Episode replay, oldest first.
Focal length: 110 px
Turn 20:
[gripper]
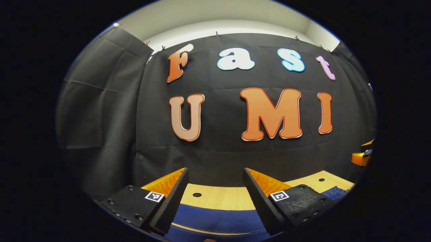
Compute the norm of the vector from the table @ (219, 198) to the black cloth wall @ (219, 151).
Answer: 14.1 inches
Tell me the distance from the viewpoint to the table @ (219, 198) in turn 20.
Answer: 20.5 inches
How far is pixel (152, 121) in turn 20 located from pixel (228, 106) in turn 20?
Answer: 22.6 inches
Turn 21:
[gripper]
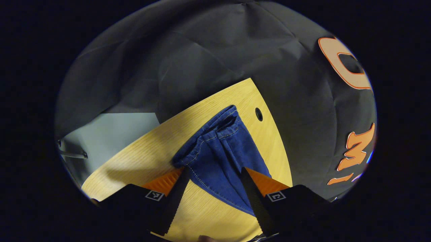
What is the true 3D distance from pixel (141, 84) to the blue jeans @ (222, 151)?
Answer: 24.3 inches
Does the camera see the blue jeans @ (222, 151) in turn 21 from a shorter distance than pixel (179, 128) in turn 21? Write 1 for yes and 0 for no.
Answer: 0
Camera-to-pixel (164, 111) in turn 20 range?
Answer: 29.9 inches
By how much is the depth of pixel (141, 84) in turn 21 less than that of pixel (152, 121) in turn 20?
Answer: 9.7 inches
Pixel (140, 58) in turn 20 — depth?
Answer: 25.5 inches
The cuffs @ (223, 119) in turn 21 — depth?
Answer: 9.6 inches
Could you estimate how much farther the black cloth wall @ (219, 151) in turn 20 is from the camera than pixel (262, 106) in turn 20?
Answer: 4.1 inches
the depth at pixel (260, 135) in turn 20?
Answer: 22.5 inches
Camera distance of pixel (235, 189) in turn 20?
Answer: 24.8 inches
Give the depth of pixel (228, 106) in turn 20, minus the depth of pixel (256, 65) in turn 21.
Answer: 8.1 inches
